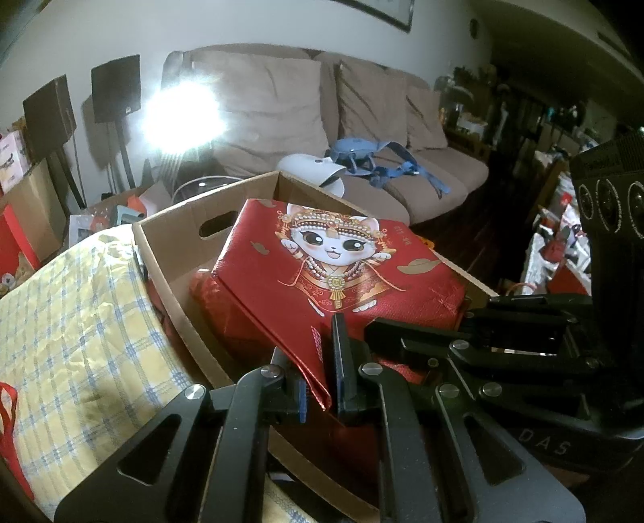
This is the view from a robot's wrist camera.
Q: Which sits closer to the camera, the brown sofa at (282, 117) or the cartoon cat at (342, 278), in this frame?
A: The cartoon cat is closer.
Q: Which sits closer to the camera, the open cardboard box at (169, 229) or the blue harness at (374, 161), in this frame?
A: The open cardboard box is closer.
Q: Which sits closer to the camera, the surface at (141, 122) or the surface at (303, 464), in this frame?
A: The surface at (303, 464) is closer.
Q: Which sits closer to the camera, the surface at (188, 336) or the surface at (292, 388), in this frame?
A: The surface at (292, 388) is closer.
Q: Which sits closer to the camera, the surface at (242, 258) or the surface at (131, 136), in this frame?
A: The surface at (242, 258) is closer.
